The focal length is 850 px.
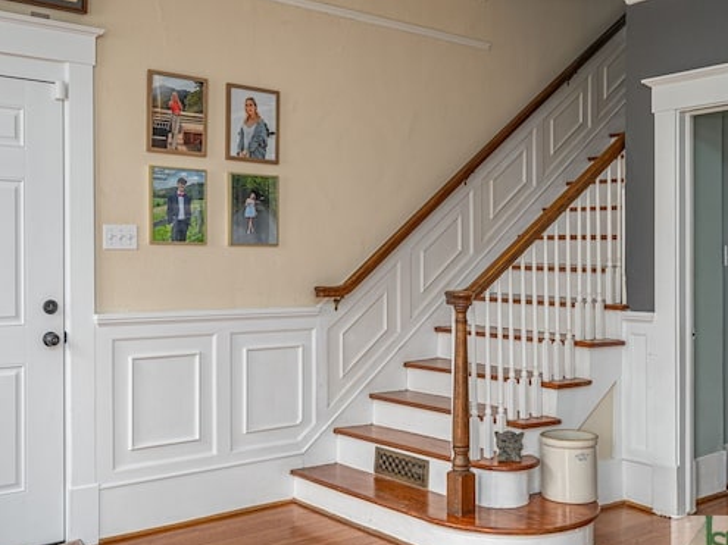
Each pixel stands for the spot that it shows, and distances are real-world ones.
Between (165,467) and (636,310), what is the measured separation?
2518 millimetres

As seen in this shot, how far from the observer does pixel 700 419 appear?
4.55 metres

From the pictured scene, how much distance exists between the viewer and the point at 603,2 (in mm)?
6006

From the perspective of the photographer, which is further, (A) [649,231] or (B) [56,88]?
(A) [649,231]

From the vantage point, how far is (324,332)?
4.54 m

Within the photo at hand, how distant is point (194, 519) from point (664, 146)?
298 centimetres

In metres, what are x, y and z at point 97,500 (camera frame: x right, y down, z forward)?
(-1.19, 1.02, 3.79)

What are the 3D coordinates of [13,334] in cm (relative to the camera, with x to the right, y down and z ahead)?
(-150, 26, 360)

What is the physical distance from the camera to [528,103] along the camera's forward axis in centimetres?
556

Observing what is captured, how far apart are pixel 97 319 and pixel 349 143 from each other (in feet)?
5.56

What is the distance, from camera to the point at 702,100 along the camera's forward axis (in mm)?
4139

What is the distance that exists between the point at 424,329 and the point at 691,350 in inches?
57.9

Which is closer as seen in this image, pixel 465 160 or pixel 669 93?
pixel 669 93

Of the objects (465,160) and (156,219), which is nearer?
(156,219)

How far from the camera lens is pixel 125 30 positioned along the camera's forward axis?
152 inches

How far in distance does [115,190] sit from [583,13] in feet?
11.9

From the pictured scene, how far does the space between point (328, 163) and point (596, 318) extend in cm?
164

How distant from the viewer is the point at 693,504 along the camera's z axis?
14.2ft

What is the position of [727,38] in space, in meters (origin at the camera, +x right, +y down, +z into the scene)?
(1.74, -1.12, 4.07)

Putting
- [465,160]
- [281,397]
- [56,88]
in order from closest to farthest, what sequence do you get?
1. [56,88]
2. [281,397]
3. [465,160]

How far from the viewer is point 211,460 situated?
414cm

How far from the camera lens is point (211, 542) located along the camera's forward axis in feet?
12.4

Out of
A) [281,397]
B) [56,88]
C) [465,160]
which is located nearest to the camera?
[56,88]
